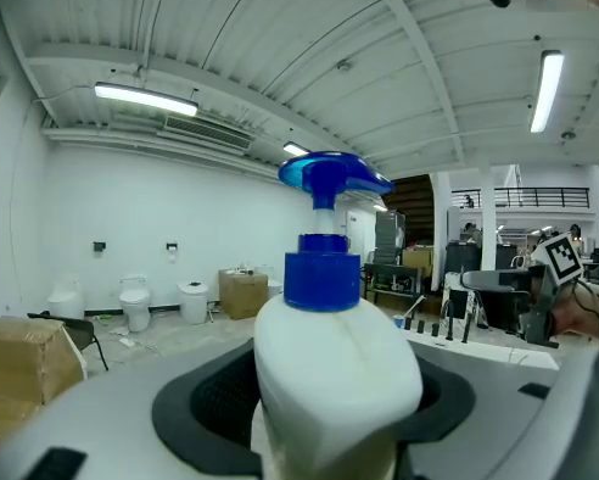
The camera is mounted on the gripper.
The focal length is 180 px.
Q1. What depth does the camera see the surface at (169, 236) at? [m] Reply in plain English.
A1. Along the camera's viewing axis, the surface at (169, 236) is 2.77 m out.

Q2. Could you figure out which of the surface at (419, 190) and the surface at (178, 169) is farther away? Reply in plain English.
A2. In this photo, of the surface at (419, 190) and the surface at (178, 169), the more distant one is the surface at (419, 190).

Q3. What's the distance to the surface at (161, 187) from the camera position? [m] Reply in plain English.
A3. From where the picture was taken, the surface at (161, 187) is about 2.65 m away.

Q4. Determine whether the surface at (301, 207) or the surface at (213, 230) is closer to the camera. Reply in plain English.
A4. Of the surface at (301, 207) and the surface at (213, 230), the camera is closer to the surface at (213, 230).

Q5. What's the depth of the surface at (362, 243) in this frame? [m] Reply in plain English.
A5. From the viewpoint of this photo, the surface at (362, 243) is 6.20 m away.

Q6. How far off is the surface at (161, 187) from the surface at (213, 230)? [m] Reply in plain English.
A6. From the surface at (213, 230) to the surface at (161, 187) it is 1.17 m.

